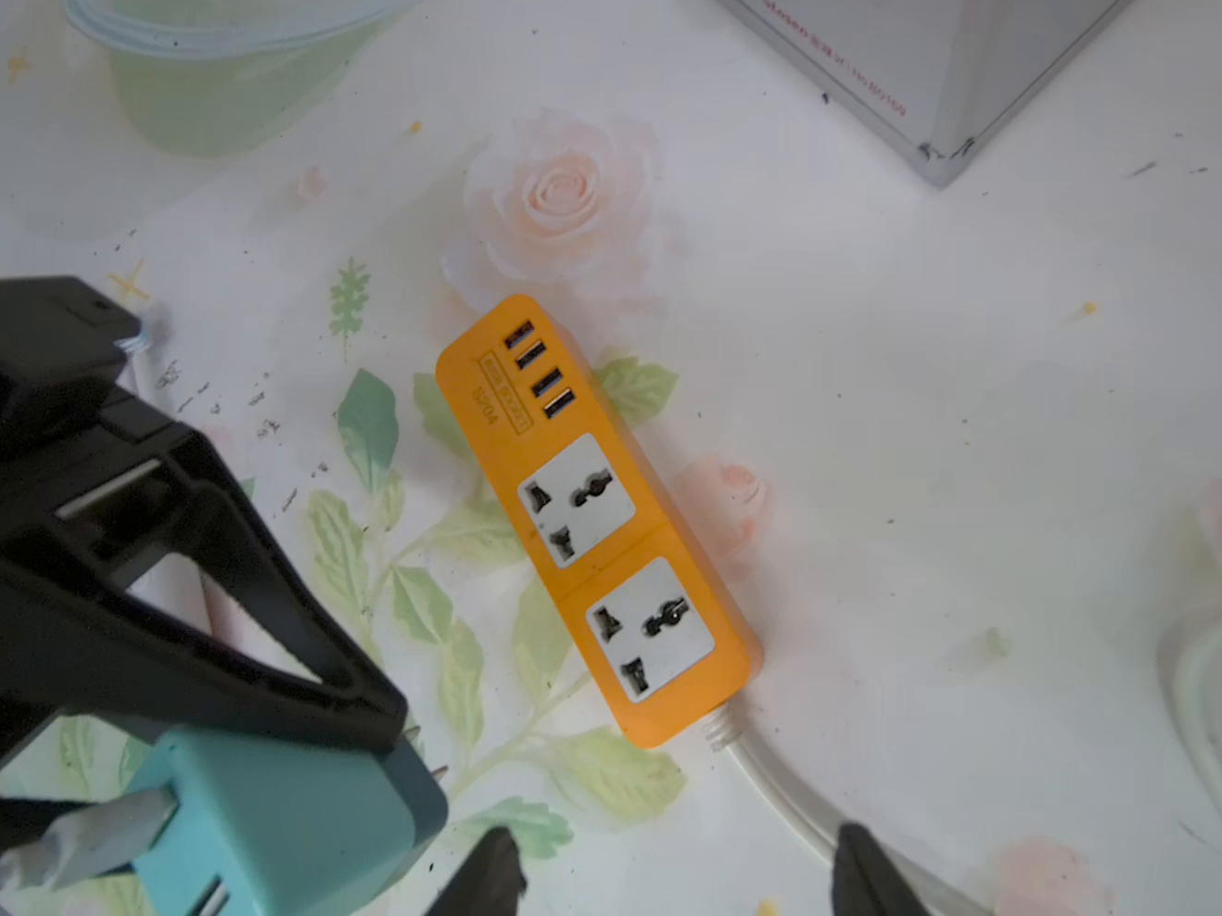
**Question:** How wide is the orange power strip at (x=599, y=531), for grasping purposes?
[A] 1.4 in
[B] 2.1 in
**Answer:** B

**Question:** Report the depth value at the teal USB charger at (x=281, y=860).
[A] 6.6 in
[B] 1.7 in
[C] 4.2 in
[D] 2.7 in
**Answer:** C

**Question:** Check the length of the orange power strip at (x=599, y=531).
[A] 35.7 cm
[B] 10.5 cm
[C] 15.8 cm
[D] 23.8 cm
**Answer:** C

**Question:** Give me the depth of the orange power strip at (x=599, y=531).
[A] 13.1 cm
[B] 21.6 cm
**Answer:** B

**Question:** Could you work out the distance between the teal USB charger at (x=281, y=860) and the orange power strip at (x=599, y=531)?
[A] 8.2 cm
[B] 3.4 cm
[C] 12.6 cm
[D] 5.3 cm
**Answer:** C

